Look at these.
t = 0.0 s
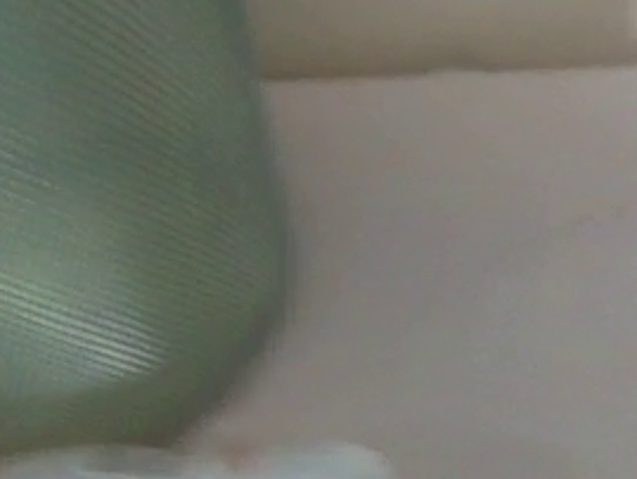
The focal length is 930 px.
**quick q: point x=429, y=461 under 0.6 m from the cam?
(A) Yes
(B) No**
A

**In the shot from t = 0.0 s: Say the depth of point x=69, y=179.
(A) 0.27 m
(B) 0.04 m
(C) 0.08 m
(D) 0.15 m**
A

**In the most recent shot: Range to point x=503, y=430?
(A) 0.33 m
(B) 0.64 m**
A

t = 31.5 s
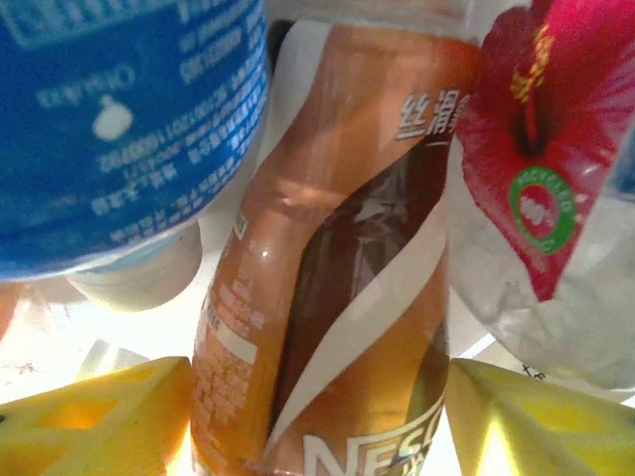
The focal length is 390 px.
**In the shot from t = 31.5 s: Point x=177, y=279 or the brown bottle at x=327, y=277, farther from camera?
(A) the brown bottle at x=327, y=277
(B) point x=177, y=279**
B

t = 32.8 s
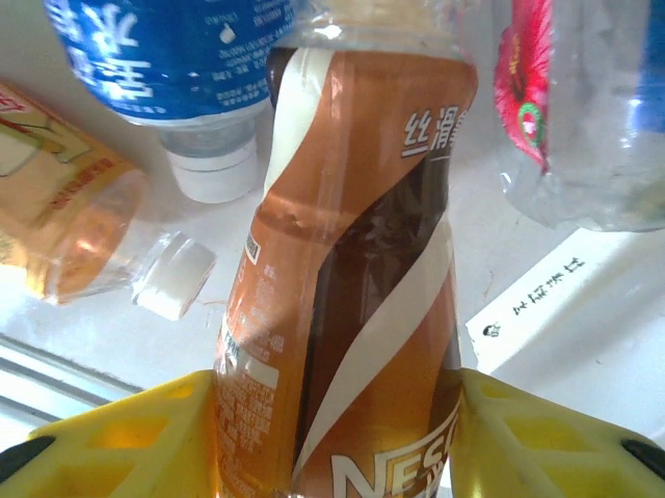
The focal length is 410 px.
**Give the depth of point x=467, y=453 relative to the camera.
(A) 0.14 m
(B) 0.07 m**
B

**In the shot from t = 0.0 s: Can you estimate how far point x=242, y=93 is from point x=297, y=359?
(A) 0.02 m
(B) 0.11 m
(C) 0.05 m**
B

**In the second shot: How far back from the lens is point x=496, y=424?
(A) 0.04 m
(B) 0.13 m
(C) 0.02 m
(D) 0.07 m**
D

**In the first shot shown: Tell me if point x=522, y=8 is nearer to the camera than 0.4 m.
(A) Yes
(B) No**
B

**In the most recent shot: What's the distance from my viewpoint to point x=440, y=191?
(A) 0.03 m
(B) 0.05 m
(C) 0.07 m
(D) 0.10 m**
C

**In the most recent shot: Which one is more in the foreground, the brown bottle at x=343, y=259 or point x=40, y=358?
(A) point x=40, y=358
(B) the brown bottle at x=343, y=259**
B

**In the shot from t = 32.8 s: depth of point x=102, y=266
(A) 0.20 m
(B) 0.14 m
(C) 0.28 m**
B

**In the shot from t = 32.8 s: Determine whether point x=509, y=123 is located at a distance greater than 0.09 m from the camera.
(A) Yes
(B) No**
A

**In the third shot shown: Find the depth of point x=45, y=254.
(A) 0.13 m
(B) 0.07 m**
A

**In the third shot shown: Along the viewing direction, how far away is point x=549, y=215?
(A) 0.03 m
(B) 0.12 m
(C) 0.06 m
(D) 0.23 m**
B

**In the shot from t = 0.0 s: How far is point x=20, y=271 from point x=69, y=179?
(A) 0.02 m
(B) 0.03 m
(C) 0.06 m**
B

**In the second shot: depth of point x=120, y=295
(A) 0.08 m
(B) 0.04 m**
A

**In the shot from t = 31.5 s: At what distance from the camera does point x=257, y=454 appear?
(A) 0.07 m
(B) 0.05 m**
A

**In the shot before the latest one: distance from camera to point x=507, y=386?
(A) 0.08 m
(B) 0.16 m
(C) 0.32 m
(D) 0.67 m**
A

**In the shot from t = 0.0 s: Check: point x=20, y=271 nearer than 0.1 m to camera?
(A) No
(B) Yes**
A

